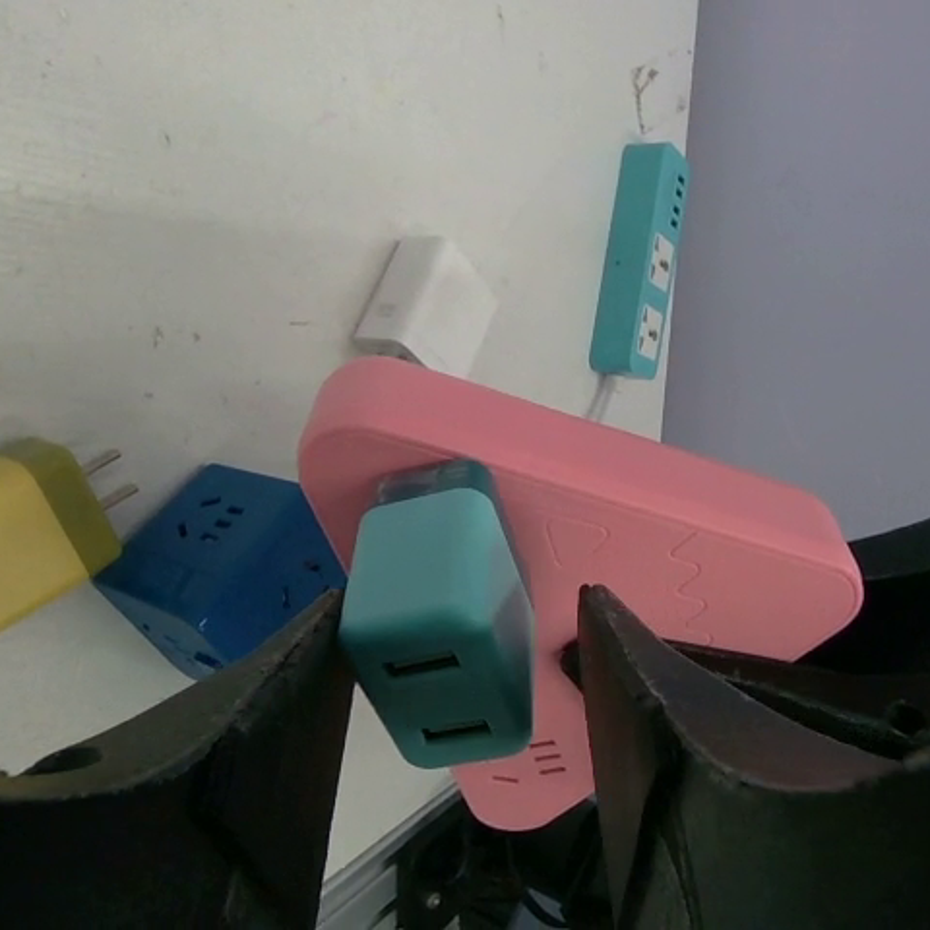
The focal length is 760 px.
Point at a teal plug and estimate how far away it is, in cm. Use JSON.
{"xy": [436, 615], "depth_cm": 12.1}
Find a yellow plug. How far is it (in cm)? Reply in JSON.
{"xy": [10, 531], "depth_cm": 20.3}
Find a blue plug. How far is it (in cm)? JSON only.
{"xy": [235, 557], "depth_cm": 23.7}
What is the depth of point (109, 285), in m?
0.242
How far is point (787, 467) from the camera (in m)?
0.656
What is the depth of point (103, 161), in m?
0.234
